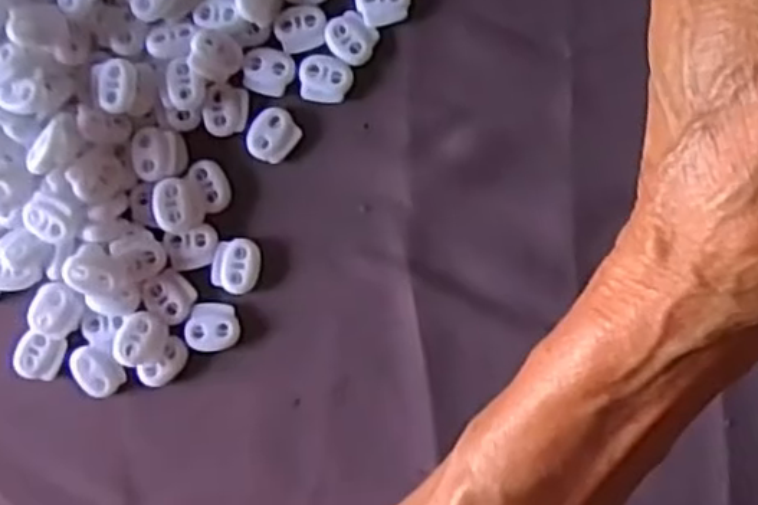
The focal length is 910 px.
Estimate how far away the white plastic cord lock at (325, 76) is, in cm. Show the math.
Endpoints: (298, 78), (353, 78)
Physical size ~ 2.3 cm
Apparent size = 353 - 298 = 55 px
Depth = focal length * physical size / apparent size = 910 * 2.3 / 55 = 38.1 cm
